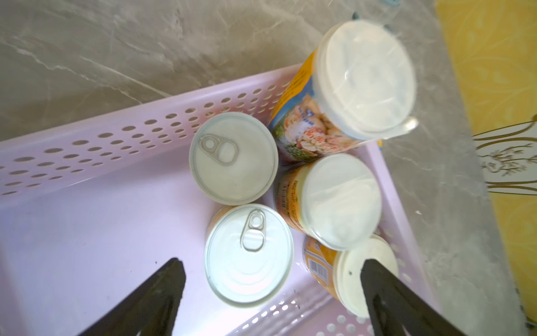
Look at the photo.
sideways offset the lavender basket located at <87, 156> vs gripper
14.1 cm to the left

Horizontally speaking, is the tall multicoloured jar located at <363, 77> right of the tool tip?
Yes

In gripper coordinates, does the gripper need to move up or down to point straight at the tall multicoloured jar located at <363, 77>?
Up

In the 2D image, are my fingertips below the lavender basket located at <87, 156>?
Yes

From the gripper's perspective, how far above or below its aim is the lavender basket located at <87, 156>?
2.7 cm up

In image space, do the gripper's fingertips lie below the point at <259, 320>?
No

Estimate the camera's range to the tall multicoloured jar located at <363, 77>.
10.4 cm

